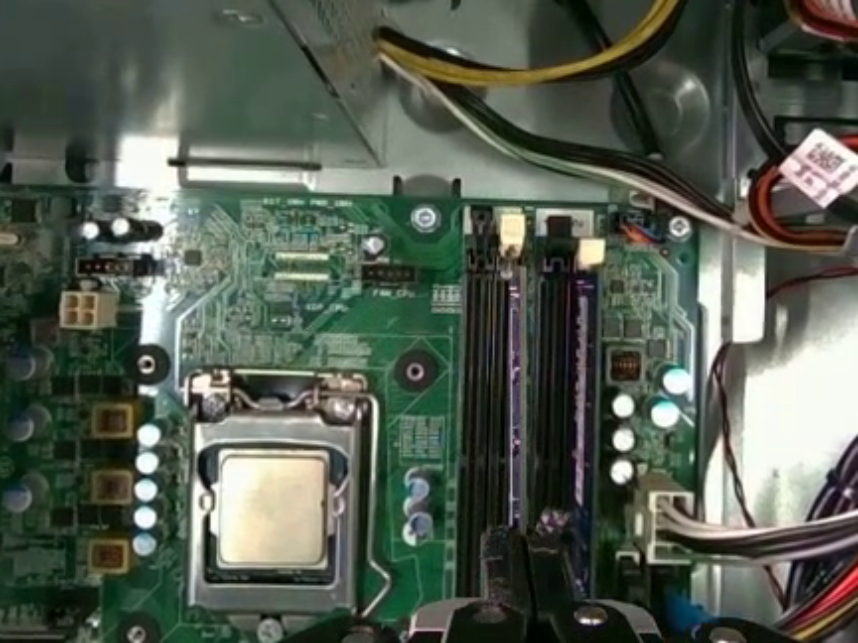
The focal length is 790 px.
Operator: Check whether the width of the CPU socket is under 10 centimetres. Answer in JSON.
Robot: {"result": true}
Operator: Range to the motherboard in centimeters? Answer in JSON.
Robot: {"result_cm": 21.3}
